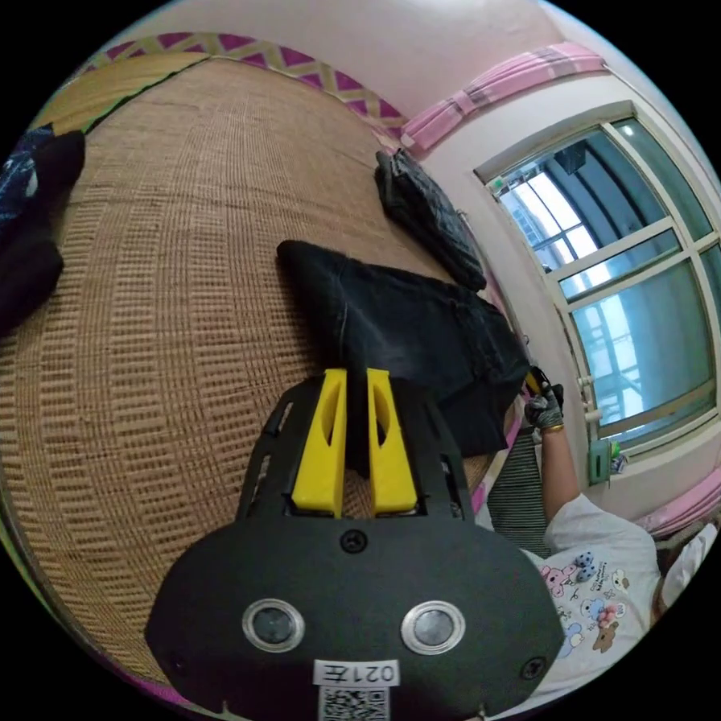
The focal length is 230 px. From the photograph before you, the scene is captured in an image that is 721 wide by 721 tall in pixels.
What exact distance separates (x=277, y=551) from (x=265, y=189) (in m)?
0.33

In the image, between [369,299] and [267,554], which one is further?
[369,299]

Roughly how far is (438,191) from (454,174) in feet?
3.43

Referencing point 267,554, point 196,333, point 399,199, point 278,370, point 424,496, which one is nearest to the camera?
point 267,554

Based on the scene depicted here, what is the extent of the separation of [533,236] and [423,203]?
15.144 ft

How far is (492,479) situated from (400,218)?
1.836ft

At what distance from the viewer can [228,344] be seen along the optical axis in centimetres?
15.6

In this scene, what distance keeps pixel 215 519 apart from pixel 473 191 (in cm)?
170.7

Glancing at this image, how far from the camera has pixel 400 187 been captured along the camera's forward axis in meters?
0.38

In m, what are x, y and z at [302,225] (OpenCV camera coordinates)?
(-0.070, -0.164, 0.245)

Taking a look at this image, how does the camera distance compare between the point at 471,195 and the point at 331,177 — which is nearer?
the point at 331,177

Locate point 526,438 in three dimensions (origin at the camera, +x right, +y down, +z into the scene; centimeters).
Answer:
(88.7, 40.7, 97.9)

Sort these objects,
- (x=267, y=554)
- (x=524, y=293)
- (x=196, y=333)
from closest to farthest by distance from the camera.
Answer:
1. (x=267, y=554)
2. (x=196, y=333)
3. (x=524, y=293)

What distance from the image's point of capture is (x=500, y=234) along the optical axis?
41.07 inches

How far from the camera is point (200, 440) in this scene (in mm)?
122

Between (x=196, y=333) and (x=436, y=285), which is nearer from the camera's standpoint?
(x=196, y=333)

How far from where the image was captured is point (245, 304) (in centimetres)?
17.4

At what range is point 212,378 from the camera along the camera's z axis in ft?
0.46

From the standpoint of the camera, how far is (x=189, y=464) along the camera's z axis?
11.1 cm

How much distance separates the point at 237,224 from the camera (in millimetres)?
185

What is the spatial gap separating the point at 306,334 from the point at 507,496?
1.46 metres

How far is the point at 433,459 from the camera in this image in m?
0.07

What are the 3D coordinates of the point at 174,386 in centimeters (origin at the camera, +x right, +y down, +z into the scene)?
(-12.4, 1.7, 12.1)
